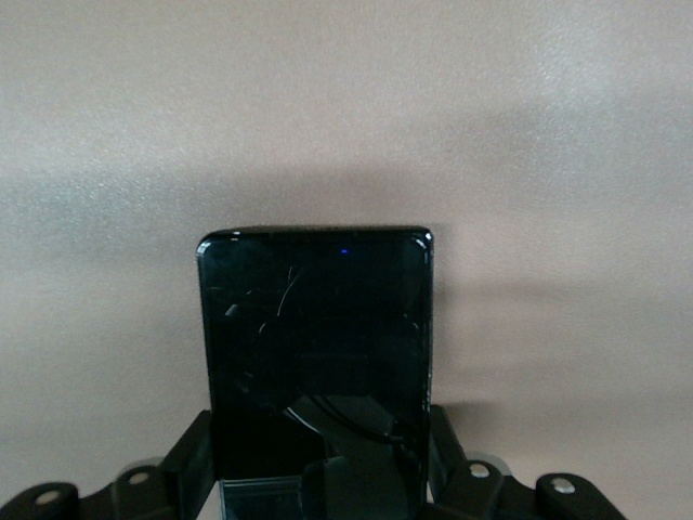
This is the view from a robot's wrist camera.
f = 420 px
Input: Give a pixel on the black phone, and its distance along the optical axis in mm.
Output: (x=316, y=369), 132 mm
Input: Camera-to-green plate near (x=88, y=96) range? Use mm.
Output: no green plate in this image
